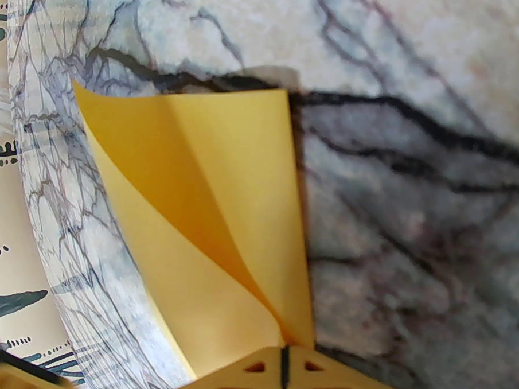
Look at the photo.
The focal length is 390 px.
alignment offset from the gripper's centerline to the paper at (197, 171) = Left: 2.6 cm, up: 3.2 cm
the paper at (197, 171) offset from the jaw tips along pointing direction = 2.7 cm
